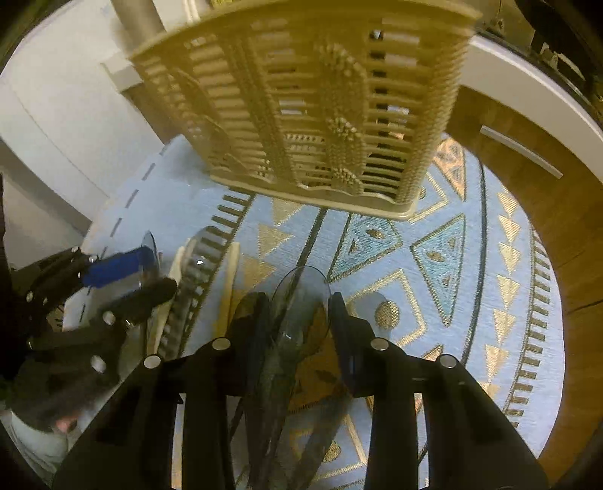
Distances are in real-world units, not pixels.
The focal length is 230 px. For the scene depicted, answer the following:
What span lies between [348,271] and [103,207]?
342 mm

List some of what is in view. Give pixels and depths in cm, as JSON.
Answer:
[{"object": "pale blue patterned cloth", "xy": [433, 241], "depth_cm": 14.9}]

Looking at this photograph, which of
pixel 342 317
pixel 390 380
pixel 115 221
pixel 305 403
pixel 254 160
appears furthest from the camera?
pixel 115 221

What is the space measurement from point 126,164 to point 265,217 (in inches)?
18.31

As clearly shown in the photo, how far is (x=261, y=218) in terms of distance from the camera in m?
0.181

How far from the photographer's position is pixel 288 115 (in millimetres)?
104

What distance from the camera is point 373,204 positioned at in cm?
15.6

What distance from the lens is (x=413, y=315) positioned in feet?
0.438

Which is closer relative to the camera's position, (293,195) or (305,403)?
(305,403)

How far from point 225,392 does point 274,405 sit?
8.1cm

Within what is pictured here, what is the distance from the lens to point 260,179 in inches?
6.81

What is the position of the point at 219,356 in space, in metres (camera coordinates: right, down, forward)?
(-0.029, 0.040, 0.073)

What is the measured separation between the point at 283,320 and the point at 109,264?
0.422 feet

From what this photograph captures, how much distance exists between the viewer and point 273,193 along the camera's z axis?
0.184 meters

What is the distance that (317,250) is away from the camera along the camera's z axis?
163 mm

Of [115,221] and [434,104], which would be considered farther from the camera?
[115,221]

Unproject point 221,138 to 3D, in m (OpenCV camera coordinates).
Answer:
(-0.054, -0.073, 0.140)

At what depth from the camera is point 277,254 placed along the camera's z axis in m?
0.167
